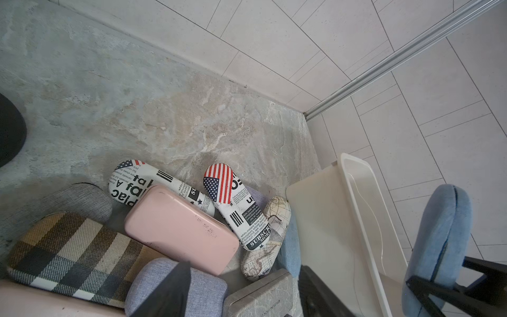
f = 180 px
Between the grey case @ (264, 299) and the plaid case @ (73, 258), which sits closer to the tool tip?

Should be the plaid case.

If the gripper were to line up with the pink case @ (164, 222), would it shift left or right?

Looks like left.

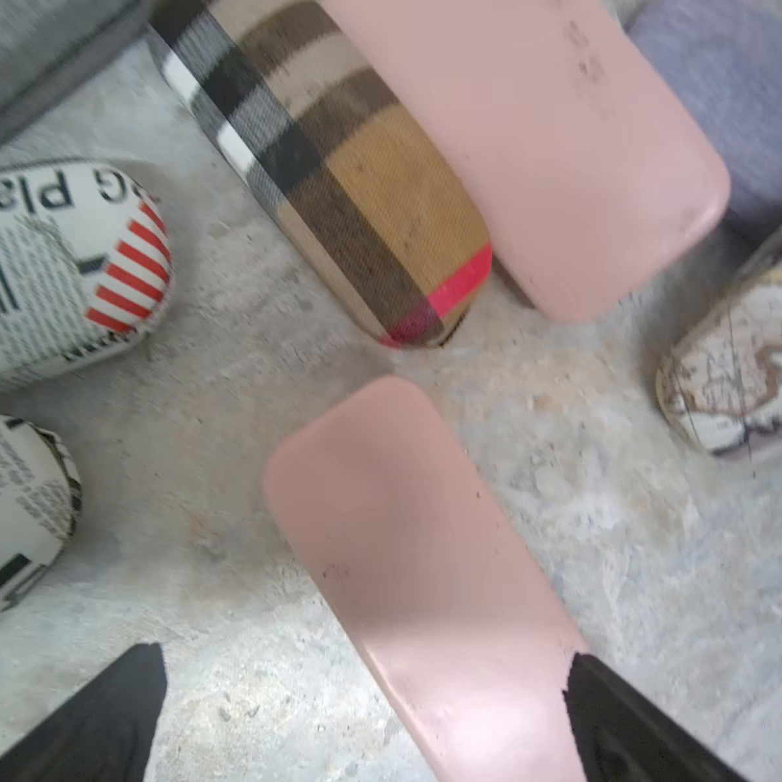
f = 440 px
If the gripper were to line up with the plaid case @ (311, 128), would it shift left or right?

Looks like left.

